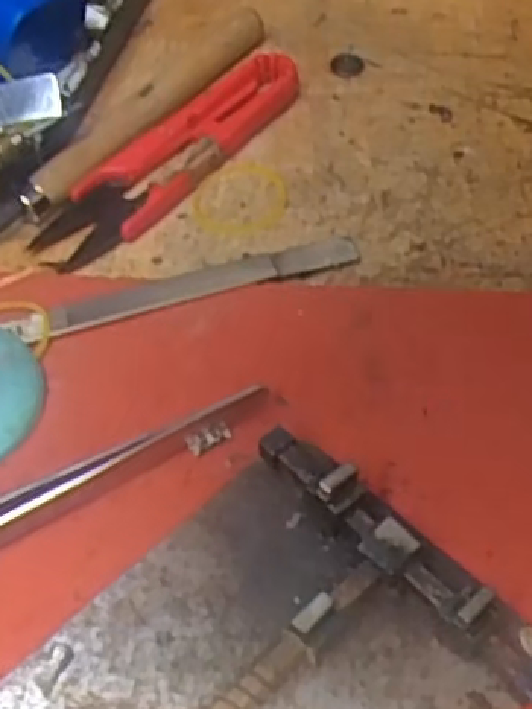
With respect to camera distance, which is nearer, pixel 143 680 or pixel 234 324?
pixel 143 680

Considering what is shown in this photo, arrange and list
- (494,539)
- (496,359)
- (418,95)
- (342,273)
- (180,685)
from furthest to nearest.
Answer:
(418,95) → (342,273) → (496,359) → (494,539) → (180,685)

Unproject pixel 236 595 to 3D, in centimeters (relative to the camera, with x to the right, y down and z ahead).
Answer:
(-0.6, 5.2, 20.0)

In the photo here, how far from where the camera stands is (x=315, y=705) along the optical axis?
0.609ft

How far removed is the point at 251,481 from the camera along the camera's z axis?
0.216 meters

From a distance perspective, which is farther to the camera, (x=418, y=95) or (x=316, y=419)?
(x=418, y=95)

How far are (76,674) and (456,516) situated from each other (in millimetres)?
92

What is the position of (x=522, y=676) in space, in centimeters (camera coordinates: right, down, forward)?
(5.1, 6.4, 18.1)

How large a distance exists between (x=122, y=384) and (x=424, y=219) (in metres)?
0.102

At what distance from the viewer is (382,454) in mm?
224

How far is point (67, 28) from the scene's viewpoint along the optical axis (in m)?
0.310

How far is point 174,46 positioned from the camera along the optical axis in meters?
0.322

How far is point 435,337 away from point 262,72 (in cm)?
11.2

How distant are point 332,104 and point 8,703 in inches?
8.08

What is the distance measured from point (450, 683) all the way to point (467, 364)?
84mm

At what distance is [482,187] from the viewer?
0.282 m

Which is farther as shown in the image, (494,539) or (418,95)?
(418,95)

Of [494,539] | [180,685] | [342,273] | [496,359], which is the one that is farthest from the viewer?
[342,273]

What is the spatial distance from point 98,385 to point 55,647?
0.069m

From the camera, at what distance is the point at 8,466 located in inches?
8.77

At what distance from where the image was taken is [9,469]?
0.223 meters

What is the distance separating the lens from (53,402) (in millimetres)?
234

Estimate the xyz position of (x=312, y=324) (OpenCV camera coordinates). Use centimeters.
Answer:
(1.2, -0.8, 24.8)
